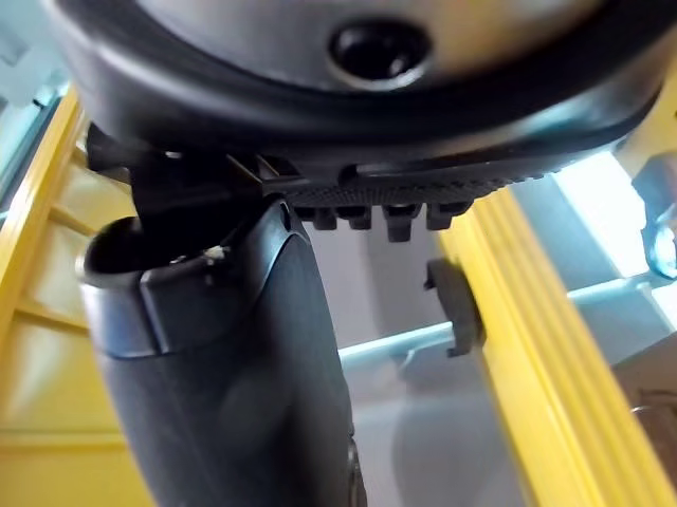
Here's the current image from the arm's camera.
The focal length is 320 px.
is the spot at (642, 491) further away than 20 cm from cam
no
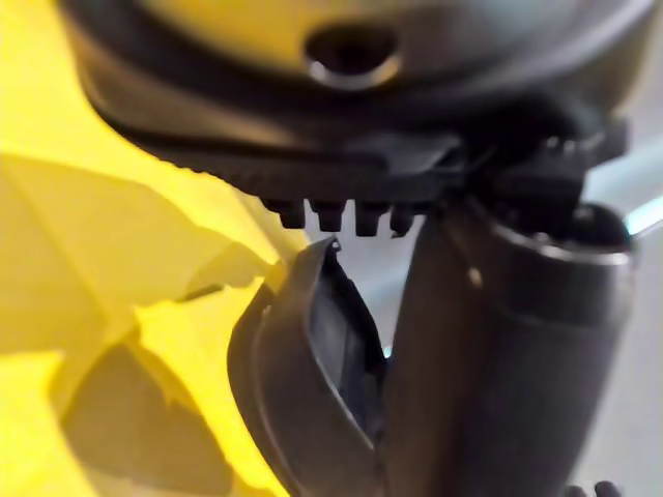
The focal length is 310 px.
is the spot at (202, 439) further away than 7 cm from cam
yes
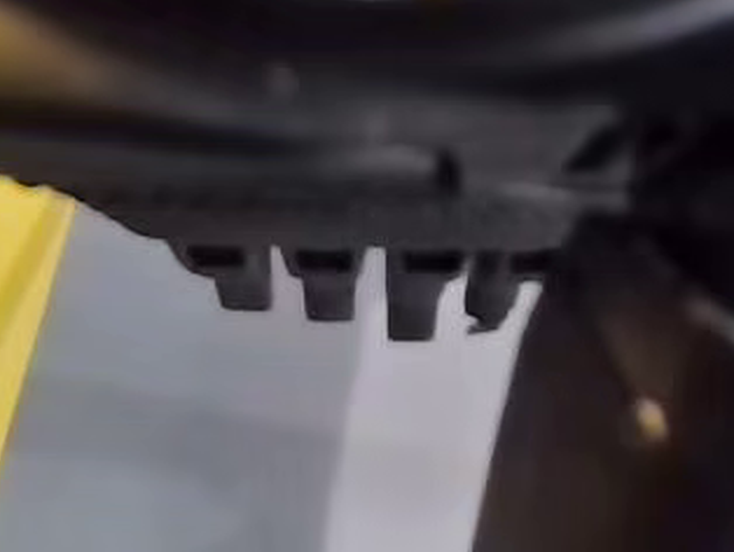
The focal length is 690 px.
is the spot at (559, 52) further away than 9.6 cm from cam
no
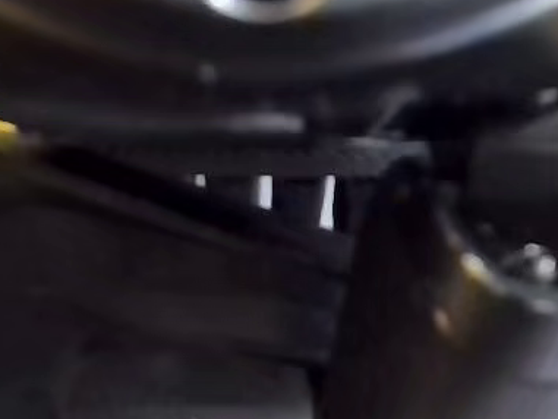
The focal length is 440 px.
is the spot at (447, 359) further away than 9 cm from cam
no
